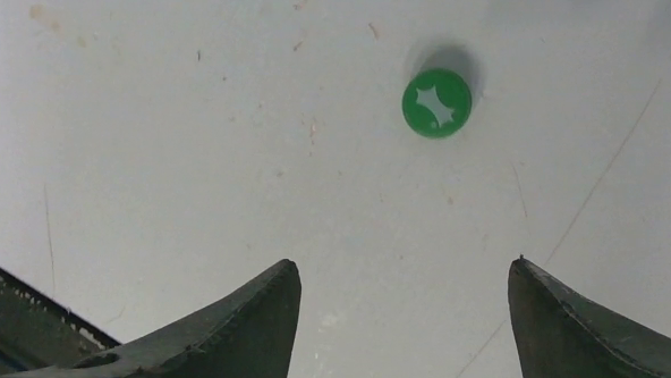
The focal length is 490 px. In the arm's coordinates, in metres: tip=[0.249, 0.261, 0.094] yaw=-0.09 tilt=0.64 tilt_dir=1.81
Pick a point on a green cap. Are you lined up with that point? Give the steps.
Green cap: at (438, 100)
Spot straight below the gripper: (447, 197)
Gap right in the image ≈ -0.002 m
Gap up in the image ≈ 0.046 m
Image right, in the arm's axes = (cos(yaw), sin(yaw)) = (cos(-0.09), sin(-0.09)) = (0.996, -0.090)
Image up, in the arm's axes = (-sin(yaw), cos(yaw)) = (0.090, 0.996)
Move = gap right × image right + gap up × image up = -0.002 × (0.996, -0.090) + 0.046 × (0.090, 0.996) = (0.002, 0.046) m
Goal = tip + move = (0.249, 0.261) + (0.002, 0.046) = (0.251, 0.307) m
Length of the move = √(0.002² + 0.046²) = 0.046 m
Lined up (within 0.02 m)? 0.046 ≥ 0.02, so no
